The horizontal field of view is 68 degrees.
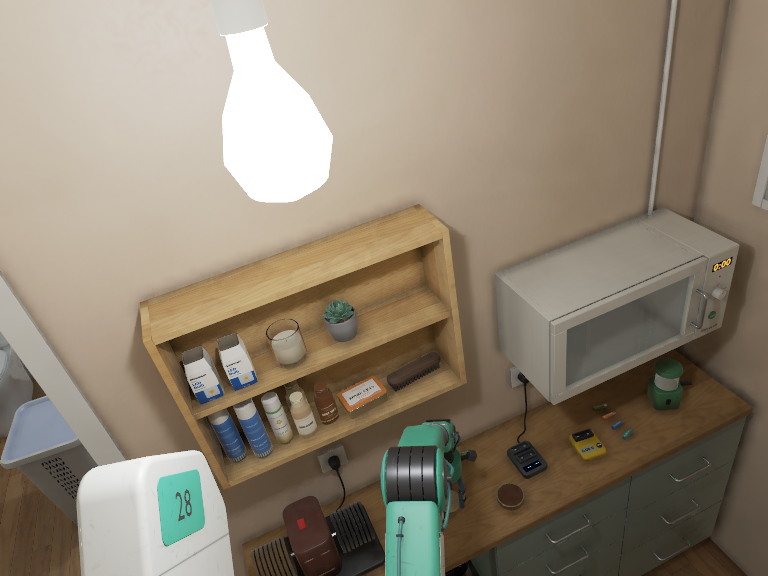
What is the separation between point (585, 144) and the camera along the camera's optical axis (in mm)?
1547

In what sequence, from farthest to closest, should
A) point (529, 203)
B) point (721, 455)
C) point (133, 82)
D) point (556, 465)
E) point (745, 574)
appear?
point (745, 574) > point (721, 455) > point (556, 465) > point (529, 203) > point (133, 82)

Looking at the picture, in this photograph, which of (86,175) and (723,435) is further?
(723,435)

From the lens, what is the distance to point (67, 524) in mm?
3034

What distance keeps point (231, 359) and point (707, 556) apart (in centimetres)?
220.6

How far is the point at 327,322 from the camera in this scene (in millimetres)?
1393

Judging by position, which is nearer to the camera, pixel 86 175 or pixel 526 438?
pixel 86 175

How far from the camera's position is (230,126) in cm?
49.0

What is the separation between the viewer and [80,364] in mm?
1298

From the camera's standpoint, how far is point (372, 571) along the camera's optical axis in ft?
5.444

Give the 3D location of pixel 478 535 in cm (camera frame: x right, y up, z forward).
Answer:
(28.1, -73.5, 169.3)

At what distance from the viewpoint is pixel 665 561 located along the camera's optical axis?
2287mm

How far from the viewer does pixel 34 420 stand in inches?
111.57

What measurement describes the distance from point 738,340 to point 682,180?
576 millimetres

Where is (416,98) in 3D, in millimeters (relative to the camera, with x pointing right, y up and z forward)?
(74, 430, 1295)

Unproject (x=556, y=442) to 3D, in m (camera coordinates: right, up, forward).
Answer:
(0.578, -0.518, 1.910)

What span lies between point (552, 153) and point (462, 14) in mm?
460

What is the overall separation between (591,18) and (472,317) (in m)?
0.841

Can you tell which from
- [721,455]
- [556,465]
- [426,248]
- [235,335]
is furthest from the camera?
[721,455]

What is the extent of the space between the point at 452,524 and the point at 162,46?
1.485 m

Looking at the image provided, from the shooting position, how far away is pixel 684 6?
1.451 m

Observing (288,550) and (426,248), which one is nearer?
(426,248)

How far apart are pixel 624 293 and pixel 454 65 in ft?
2.379
